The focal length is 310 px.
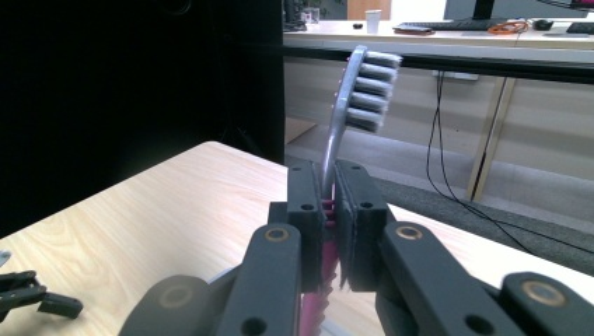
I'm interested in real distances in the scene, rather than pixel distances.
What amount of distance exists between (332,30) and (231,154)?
1.23 metres

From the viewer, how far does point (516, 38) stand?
1.10 metres

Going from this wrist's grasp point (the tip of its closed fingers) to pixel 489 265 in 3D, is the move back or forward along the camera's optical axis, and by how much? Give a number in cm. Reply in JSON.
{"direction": "forward", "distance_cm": 25.8}

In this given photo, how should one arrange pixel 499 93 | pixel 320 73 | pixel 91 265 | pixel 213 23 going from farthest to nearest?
pixel 320 73 > pixel 213 23 > pixel 499 93 > pixel 91 265

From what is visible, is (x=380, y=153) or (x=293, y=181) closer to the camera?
(x=293, y=181)

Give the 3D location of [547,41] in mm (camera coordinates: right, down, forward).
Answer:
(854, -431, 1031)

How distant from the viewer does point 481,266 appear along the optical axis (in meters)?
0.37

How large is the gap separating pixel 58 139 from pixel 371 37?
1351 mm

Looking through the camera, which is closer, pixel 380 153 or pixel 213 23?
pixel 213 23

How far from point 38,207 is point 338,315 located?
4.387 feet

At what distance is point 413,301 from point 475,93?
1.42 m

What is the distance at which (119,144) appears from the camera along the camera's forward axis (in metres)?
1.34

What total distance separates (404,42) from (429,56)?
38.4 cm

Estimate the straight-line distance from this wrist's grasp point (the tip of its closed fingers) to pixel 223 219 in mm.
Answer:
401

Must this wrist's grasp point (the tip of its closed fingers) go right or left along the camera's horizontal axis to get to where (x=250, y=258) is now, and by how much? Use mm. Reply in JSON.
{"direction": "left", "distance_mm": 18}

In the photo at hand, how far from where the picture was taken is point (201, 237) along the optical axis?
0.45 m

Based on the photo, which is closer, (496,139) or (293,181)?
(293,181)

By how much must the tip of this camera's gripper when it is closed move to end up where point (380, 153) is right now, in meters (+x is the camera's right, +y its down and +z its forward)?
(0.461, -0.086, 1.595)

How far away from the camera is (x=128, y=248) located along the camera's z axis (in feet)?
1.46

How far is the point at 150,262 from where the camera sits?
418 mm

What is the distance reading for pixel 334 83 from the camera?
164.8 centimetres

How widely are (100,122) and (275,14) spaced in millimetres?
859

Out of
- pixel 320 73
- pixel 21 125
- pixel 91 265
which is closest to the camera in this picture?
pixel 91 265

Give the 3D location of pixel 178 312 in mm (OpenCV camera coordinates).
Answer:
(-20, 24, 51)

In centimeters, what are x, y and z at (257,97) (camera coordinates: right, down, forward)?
(-19.8, -35.2, 152.8)

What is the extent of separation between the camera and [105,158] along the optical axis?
131.0 cm

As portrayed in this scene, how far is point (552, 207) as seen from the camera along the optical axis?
4.485 ft
